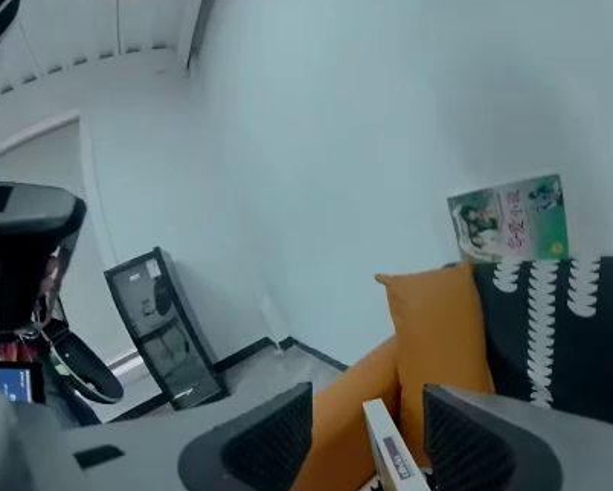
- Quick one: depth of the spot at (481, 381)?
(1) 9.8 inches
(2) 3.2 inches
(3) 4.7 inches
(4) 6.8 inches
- 1
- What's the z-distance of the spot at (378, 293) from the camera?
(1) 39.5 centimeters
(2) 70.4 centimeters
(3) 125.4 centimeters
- 2
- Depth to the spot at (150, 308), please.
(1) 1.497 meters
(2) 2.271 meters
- 1
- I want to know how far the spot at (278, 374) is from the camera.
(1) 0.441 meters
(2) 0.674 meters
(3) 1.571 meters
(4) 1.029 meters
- 3
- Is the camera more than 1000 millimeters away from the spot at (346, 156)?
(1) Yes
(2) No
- 2
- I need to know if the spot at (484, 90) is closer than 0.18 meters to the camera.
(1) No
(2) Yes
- 1
